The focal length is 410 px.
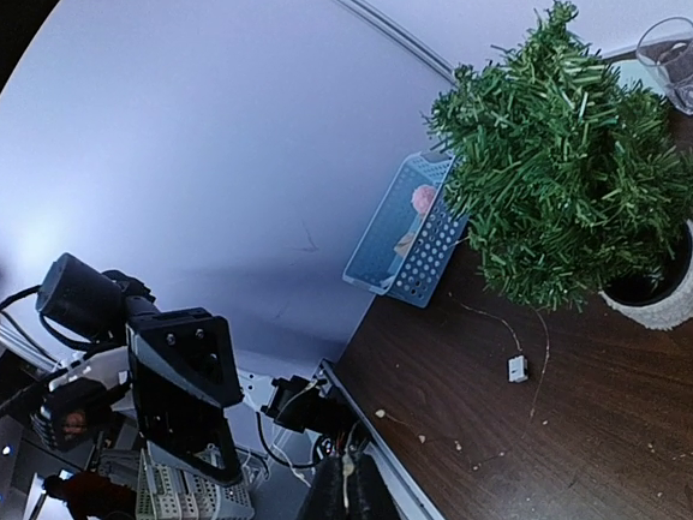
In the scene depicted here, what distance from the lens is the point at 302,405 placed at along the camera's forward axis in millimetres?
622

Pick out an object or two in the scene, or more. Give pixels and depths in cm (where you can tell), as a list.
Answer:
- clear glass cup [679,61]
- tree [561,150]: 19.8 cm

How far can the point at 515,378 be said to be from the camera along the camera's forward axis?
415mm

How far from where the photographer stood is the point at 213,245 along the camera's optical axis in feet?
2.578

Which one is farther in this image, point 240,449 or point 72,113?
point 240,449

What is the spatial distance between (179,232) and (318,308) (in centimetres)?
33.3

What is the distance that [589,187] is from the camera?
193mm

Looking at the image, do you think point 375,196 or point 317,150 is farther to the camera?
point 375,196

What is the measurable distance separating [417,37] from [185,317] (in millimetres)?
833

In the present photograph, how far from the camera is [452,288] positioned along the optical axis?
2.045 feet

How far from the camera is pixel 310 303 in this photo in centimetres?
86.7

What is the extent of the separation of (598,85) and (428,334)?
48.5 cm

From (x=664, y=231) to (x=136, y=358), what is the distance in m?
0.344

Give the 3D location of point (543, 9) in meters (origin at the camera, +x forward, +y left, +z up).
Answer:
(0.542, -0.334, 0.421)

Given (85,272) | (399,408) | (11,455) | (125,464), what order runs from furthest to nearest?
(11,455) > (125,464) > (399,408) > (85,272)

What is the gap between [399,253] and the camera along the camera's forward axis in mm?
786

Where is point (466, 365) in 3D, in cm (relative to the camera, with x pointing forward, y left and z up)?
(50.9, -15.8, -13.9)

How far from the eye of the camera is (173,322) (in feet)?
0.809
